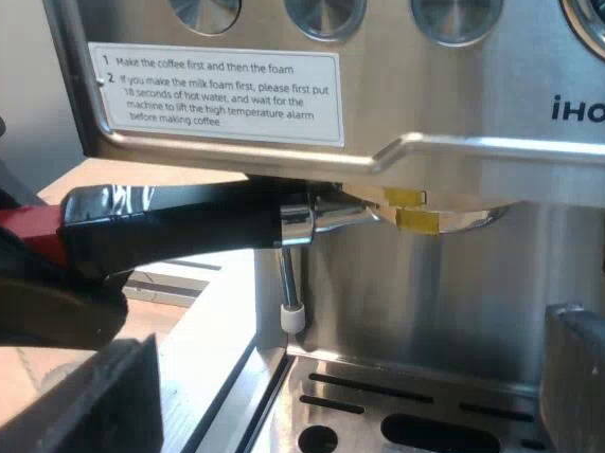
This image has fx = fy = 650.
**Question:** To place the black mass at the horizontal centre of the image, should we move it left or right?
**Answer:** Right

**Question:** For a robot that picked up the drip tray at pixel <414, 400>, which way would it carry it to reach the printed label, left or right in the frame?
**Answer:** Left

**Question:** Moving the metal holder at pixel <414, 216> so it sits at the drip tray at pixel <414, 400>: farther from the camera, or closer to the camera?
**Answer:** Farther

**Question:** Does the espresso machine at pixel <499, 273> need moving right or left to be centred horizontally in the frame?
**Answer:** Left

